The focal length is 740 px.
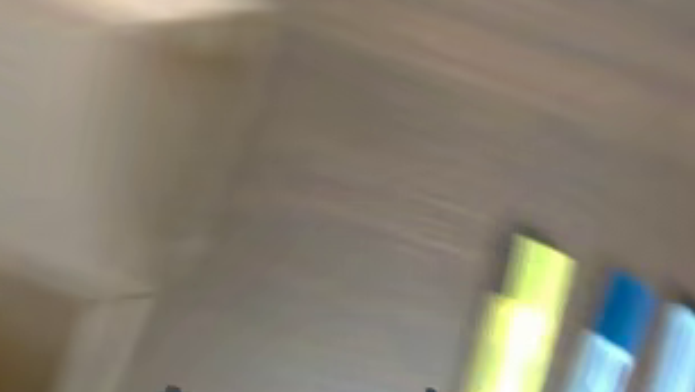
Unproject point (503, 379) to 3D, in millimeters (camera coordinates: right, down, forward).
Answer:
(82, 97, 400)

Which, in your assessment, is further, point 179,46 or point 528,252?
point 528,252

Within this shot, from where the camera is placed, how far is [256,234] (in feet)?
1.263

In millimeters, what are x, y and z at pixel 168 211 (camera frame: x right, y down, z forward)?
(-92, 8, 375)

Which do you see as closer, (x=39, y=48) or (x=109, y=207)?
(x=109, y=207)

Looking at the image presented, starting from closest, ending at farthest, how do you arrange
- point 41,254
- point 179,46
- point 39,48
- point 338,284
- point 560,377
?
point 41,254 → point 39,48 → point 179,46 → point 338,284 → point 560,377

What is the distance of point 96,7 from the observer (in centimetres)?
32.9

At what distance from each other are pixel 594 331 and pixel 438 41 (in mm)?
187

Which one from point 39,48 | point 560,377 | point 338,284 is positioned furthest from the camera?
point 560,377

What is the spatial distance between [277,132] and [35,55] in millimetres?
131

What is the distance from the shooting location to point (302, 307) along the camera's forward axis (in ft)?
1.275

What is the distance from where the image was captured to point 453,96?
417 millimetres

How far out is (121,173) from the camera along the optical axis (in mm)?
296

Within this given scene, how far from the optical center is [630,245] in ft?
1.436

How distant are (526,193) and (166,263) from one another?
20.3 cm

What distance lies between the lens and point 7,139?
0.930ft

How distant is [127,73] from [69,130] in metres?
0.041

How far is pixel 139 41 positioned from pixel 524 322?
0.809 ft

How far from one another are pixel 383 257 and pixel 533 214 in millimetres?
92

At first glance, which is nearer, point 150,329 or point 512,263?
point 150,329

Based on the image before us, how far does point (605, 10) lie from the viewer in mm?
444

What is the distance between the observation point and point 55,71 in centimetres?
30.7

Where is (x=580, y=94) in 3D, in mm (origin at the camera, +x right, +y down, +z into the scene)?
(136, -60, 436)
